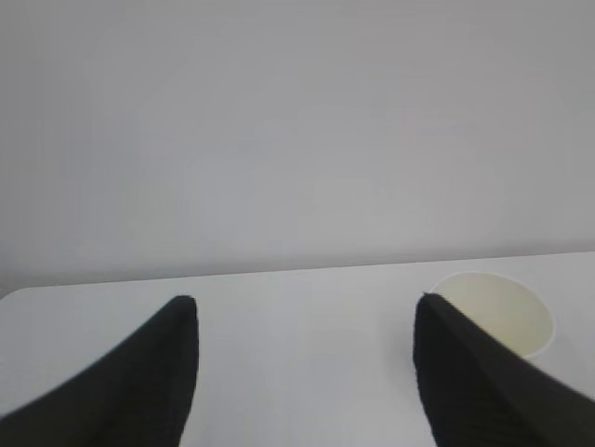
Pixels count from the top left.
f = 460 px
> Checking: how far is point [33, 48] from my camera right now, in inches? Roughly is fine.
15
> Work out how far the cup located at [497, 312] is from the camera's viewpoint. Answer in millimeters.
386
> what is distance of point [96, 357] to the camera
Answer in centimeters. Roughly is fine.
48
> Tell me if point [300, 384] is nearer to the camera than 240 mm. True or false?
False
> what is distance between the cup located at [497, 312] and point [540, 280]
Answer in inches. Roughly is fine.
7
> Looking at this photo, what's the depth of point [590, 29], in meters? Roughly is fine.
0.40
